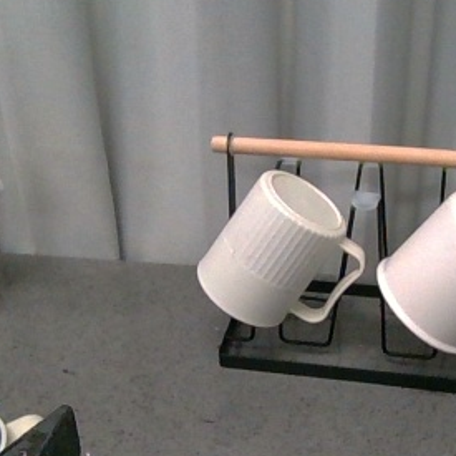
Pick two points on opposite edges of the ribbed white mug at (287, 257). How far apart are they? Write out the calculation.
Physical size ≈ 11.5 cm
Endpoints: (242, 321), (328, 200)
Size in the image = √((328 - 242)² + (321 - 200)²) = 148 px
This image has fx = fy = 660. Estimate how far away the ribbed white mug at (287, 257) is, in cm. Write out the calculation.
Depth = focal length × physical size / size in the image = 660 × 11.5 / 148 = 51.3 cm
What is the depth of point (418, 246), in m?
0.477
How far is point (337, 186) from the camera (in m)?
0.568
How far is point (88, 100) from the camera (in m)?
0.625
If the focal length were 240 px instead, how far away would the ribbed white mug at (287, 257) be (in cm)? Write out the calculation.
Depth = focal length × physical size / size in the image = 240 × 11.5 / 148 = 18.6 cm
